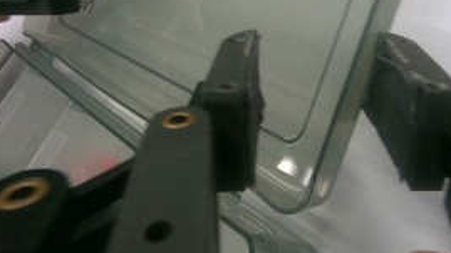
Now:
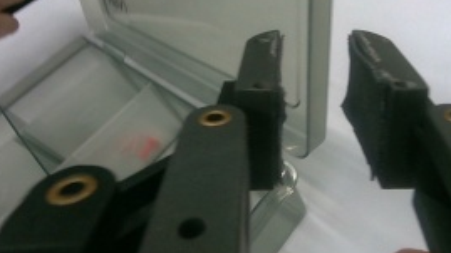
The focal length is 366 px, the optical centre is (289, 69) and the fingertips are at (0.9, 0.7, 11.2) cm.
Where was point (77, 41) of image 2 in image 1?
out of view
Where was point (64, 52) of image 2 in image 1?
out of view
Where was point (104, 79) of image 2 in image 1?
[34, 96]
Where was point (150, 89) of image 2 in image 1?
[93, 107]
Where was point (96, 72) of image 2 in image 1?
[26, 89]
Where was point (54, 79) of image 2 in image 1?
out of view
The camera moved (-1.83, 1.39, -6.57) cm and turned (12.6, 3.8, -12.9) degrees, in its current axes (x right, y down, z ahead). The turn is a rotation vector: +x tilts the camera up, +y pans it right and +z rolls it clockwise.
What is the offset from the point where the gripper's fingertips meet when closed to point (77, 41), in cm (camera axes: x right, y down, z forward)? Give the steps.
In image 1: out of view, so can't triangulate
Depth ≈ 25.0 cm
Right of the camera = (x − centre x) × depth / focal length = (77 − 289) × 25.0 / 366 = -14.5 cm
Down from the camera = (y − centre y) × depth / focal length = (41 − 69) × 25.0 / 366 = -1.9 cm
From the fingertips = (right, down, depth) − fingertips = (-14.5, -1.9, 25.0) − (0.9, 0.7, 11.2) = (-15.4, -2.6, 13.8) cm
Between the fingers? no
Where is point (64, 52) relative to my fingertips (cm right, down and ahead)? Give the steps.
In image 1: out of view, so can't triangulate
Depth ≈ 24.6 cm
Right of the camera ≈ -15.3 cm
Down from the camera ≈ -1.2 cm
From the fingertips = (right, down, depth) − fingertips = (-15.3, -1.2, 24.6) − (0.9, 0.7, 11.2) = (-16.2, -1.9, 13.4) cm
Between the fingers? no
